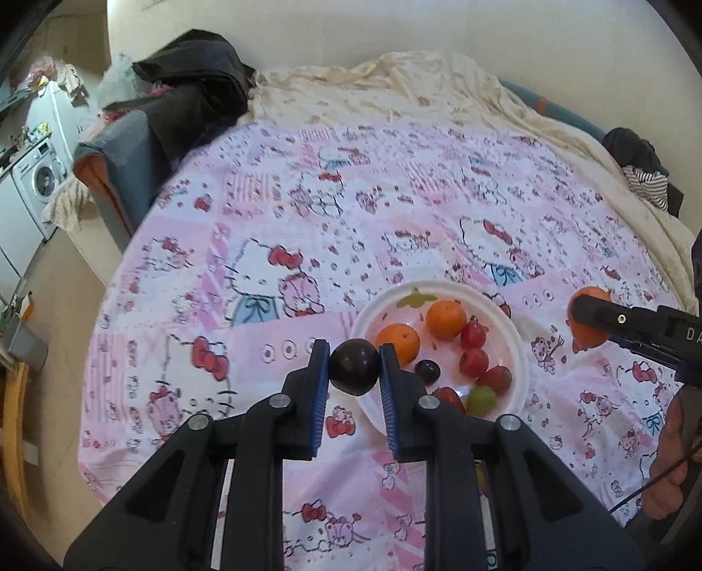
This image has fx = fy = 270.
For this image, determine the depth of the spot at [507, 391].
About 23.4 centimeters.
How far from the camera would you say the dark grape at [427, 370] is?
About 24.9 centimeters.
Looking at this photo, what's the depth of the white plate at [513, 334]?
About 26.9 centimeters.
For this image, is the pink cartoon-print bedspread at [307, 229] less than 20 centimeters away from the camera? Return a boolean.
False
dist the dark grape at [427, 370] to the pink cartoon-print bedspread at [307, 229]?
About 24.1 centimeters.
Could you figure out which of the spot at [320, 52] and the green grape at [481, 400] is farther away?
The spot at [320, 52].
